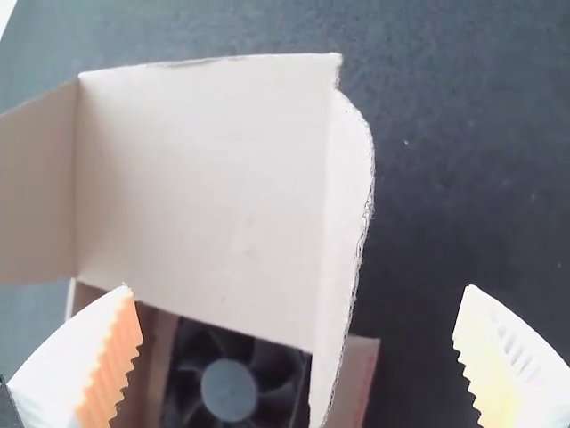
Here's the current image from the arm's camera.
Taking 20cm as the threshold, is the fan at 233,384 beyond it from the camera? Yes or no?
Yes.
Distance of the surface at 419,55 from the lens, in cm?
30.8cm.
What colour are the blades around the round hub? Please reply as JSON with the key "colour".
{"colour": "black"}
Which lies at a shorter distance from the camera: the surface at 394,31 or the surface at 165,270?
The surface at 165,270.
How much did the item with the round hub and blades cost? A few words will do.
Can't tell from the photo.
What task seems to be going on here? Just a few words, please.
Possibly opening or closing a cardboard box
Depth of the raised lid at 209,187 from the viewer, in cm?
22.1cm.
